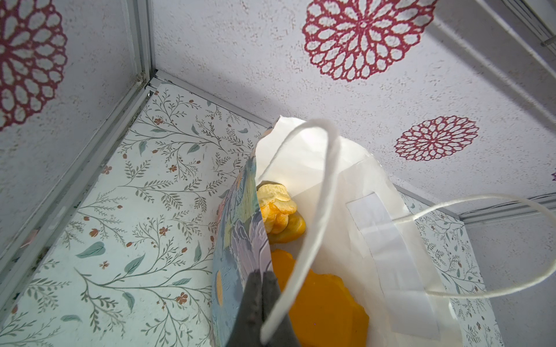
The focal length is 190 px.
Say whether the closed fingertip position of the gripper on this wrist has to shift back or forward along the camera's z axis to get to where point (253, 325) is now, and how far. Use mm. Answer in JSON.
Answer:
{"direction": "back", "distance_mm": 30}

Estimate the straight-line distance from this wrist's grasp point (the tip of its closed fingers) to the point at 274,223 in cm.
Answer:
19.4

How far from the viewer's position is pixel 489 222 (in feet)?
2.322

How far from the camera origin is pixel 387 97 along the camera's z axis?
440 mm

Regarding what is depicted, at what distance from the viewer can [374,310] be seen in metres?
0.218

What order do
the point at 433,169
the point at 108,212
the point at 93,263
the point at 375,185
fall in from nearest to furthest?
1. the point at 375,185
2. the point at 93,263
3. the point at 108,212
4. the point at 433,169

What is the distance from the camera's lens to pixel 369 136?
1.765 ft

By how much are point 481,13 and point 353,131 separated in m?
0.280

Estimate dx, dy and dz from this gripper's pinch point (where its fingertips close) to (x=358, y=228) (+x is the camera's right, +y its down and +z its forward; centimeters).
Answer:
(11.7, 1.4, 14.1)

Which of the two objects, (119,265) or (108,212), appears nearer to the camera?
(119,265)

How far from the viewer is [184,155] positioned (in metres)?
0.407

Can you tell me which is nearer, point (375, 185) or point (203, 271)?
point (375, 185)

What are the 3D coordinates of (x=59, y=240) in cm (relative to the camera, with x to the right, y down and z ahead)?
(-29.5, 9.4, 28.3)

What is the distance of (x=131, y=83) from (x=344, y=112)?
52.7 cm

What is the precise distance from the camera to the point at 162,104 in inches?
17.06

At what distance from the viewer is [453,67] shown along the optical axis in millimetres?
367

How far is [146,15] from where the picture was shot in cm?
37.1

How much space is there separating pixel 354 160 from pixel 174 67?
46.8 cm

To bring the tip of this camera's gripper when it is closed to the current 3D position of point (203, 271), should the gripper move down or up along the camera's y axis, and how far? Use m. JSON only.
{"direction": "down", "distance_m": 0.112}

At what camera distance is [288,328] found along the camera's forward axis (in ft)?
0.206

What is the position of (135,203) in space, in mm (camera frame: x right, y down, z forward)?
(-219, 52, 340)

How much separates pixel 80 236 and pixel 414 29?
62.6 centimetres

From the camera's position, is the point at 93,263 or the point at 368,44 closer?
the point at 93,263

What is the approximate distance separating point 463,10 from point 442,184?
524 millimetres

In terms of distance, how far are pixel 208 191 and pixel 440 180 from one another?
729 mm

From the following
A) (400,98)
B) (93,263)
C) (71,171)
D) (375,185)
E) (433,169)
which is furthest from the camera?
(433,169)

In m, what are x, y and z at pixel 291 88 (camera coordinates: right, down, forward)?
(0.070, -0.184, 0.462)
